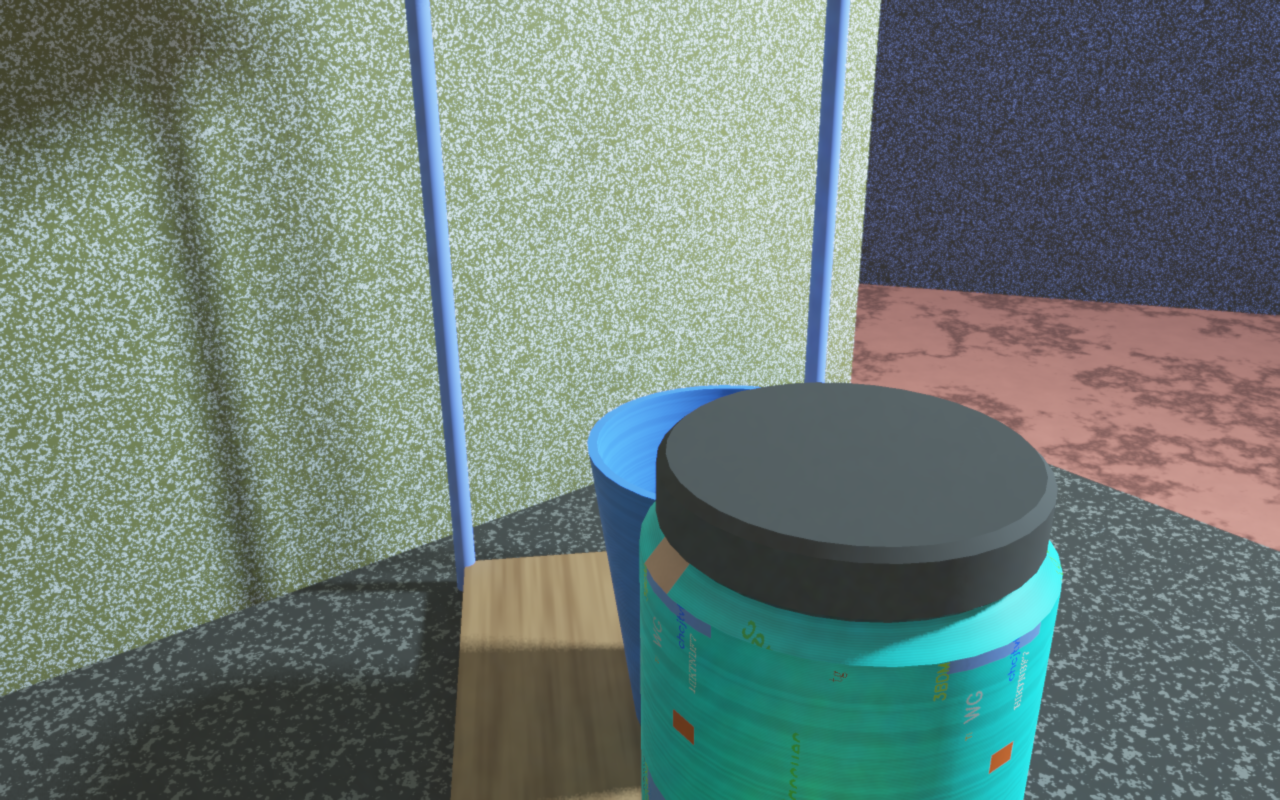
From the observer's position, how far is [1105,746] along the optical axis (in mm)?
351

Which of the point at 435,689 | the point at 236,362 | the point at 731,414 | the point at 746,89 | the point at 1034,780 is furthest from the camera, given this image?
the point at 746,89

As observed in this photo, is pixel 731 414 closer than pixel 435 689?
Yes

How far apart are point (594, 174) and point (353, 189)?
0.123 m

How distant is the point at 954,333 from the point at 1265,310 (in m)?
0.904

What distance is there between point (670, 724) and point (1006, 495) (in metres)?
0.078

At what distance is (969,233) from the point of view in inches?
116.15

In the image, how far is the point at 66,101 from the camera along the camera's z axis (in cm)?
34.8

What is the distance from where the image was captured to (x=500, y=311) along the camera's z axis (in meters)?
0.483

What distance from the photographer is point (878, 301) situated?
2.935m

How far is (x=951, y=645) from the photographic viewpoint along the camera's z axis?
0.173 m

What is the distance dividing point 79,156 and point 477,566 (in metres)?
0.217

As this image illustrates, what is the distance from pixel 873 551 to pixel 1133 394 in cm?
236.7

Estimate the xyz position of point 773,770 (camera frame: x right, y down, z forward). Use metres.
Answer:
(0.024, 0.067, 0.184)

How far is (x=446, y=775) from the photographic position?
341 mm

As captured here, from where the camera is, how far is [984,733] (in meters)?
0.182

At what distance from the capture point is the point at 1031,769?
0.342 m

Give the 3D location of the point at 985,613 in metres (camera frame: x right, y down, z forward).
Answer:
(0.060, 0.037, 0.177)

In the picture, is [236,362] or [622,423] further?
[236,362]

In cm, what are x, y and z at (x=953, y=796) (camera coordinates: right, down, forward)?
(5.7, 7.2, 18.5)

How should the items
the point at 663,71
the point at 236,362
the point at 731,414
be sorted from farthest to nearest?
the point at 663,71 → the point at 236,362 → the point at 731,414

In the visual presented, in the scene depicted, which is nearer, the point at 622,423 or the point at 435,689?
the point at 622,423

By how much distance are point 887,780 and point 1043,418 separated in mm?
2142
